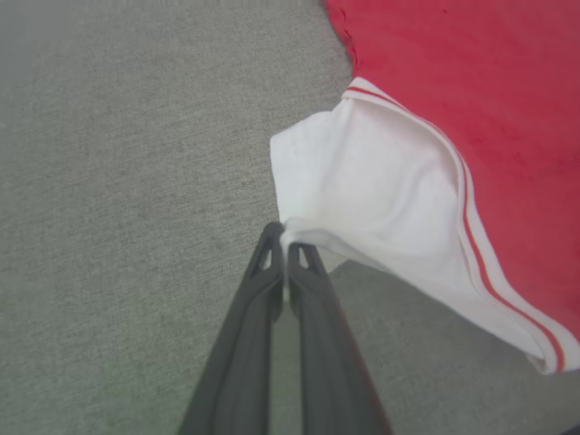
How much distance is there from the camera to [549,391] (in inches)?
4.60

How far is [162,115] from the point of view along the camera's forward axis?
179mm

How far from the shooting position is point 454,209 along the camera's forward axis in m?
0.141

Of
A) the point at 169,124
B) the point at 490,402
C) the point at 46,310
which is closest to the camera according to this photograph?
the point at 490,402

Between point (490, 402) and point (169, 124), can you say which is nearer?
point (490, 402)

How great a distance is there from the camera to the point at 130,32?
22.1cm

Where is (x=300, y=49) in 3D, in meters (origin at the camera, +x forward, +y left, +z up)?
(0.190, -0.007, 0.110)

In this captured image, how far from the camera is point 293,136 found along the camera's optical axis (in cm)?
16.3

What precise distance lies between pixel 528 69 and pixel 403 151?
0.357 feet

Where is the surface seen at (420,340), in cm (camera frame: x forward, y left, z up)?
(12.9, -5.7, -5.4)

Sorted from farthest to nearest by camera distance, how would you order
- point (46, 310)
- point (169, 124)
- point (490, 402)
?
point (169, 124), point (46, 310), point (490, 402)

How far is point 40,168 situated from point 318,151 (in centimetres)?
16.4

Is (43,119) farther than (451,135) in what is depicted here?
Yes

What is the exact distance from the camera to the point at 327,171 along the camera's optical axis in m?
0.151

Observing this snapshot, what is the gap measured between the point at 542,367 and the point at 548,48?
0.641 ft

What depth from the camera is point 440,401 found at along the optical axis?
0.120m

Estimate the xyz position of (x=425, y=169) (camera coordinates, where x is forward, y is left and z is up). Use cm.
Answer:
(15.0, -6.9, 2.5)

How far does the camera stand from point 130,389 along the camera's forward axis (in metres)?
0.129

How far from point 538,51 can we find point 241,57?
0.642ft

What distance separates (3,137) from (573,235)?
0.335m

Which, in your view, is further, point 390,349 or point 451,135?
point 451,135

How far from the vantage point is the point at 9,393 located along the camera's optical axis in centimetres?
13.1

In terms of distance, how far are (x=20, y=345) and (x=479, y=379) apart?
207mm
